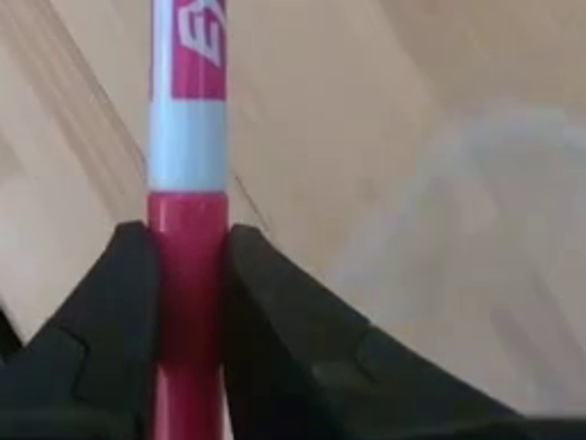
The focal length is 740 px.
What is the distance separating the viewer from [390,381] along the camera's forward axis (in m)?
0.07

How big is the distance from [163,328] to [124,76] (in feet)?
0.54

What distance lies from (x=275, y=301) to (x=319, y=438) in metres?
0.02

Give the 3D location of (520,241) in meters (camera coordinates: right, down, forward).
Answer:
(0.064, 0.005, 0.239)

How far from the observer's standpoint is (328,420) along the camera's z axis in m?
0.07

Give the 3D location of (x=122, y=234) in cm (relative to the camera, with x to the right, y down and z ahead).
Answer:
(-2.3, 0.2, 9.8)

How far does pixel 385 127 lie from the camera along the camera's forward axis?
23.5 cm

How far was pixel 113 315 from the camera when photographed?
7.6cm

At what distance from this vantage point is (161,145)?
0.10 metres

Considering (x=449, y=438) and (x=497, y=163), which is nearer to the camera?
(x=449, y=438)

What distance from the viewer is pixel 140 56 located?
24.3 cm

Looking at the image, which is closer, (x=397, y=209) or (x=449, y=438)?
(x=449, y=438)

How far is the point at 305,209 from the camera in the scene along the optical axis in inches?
9.80

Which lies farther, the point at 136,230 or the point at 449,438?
the point at 136,230

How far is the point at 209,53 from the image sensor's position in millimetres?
99

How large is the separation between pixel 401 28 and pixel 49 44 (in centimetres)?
11.9

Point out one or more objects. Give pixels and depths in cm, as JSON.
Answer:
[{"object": "pink Expo marker", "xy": [181, 101], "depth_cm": 9.9}]

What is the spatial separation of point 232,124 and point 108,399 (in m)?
0.19
